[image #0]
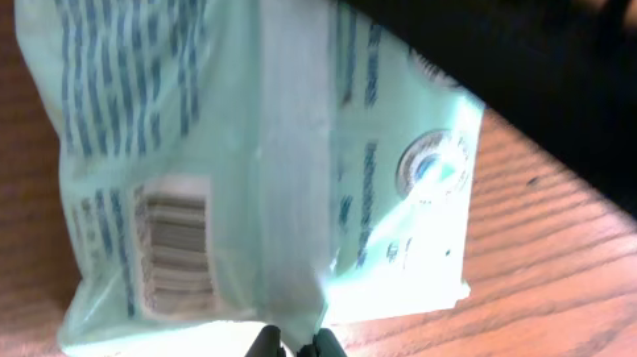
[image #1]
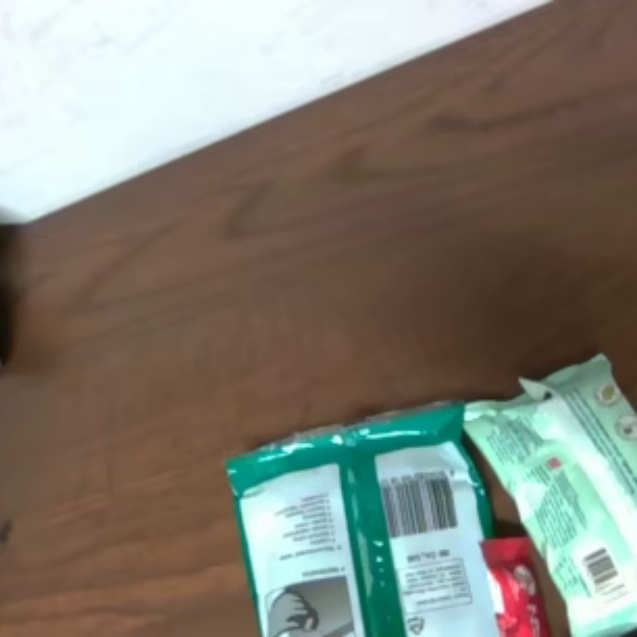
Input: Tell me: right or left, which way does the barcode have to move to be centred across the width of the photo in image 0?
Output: right
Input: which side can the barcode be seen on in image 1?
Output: right
